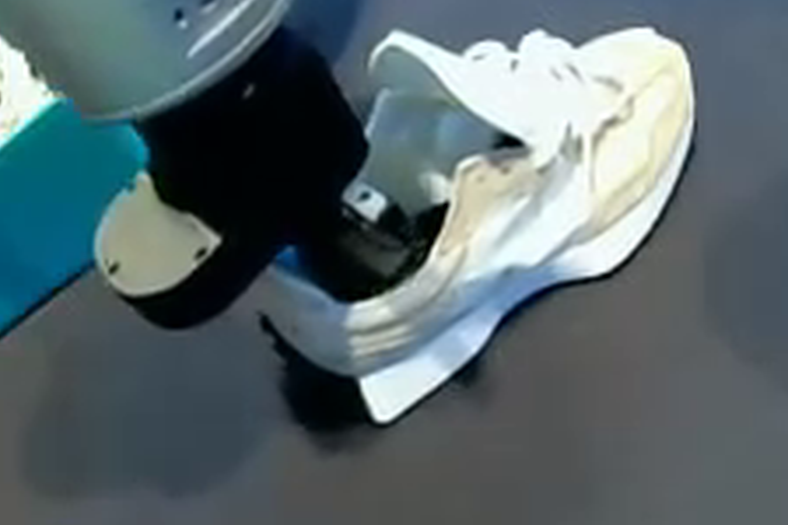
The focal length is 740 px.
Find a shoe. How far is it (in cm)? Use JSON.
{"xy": [551, 145], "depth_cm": 33.9}
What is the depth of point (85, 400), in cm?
51.4
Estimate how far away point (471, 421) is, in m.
0.39
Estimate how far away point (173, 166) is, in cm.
25.9
